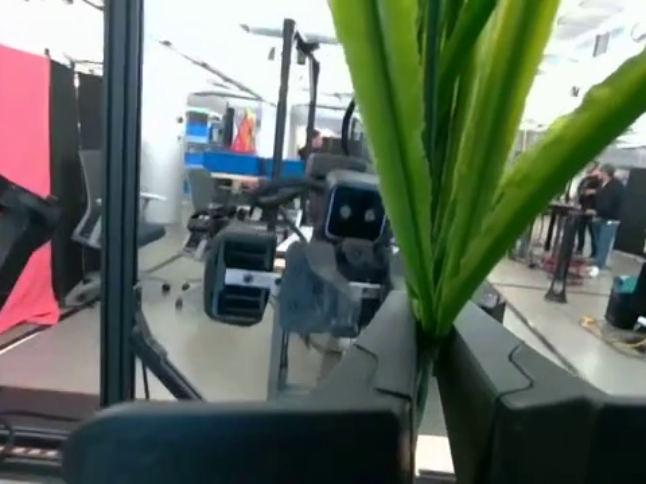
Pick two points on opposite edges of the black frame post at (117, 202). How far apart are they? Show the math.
True span ≈ 4.2 cm
Endpoints: (102, 202), (137, 203)
Apparent span = √((137 − 102)² + (203 − 202)²) = 35 px
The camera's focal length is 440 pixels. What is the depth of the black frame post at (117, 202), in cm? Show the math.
Depth = focal length × true span / apparent span = 440 × 4.2 / 35 = 52.8 cm
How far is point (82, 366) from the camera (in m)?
2.394
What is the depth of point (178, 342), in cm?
273.8
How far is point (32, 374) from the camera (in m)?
2.256
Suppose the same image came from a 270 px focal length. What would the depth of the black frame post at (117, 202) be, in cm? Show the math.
Depth = focal length × true span / apparent span = 270 × 4.2 / 35 = 32.4 cm
